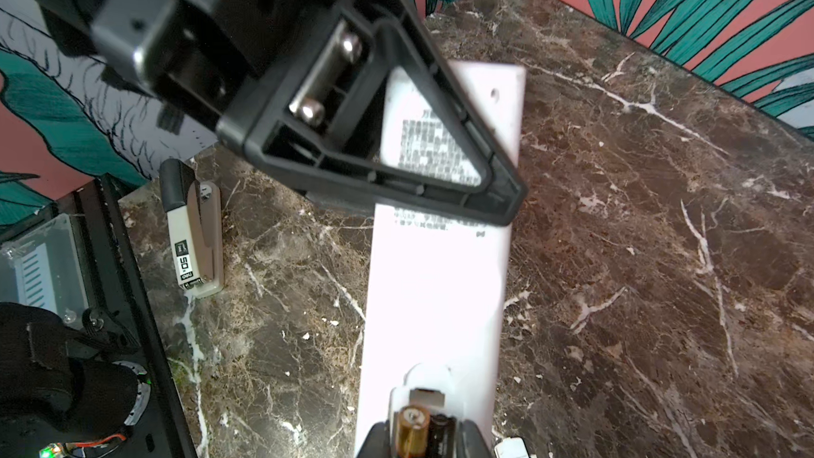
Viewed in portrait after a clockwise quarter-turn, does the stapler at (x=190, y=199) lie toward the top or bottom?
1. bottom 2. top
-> 2. top
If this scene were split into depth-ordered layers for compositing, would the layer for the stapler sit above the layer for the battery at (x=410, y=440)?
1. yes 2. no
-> 2. no
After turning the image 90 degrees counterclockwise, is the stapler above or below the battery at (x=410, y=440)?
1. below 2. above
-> 1. below
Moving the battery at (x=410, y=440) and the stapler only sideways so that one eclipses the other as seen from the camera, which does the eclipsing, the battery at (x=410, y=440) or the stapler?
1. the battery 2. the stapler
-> 1. the battery
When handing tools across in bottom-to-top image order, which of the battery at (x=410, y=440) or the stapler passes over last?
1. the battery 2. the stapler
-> 2. the stapler
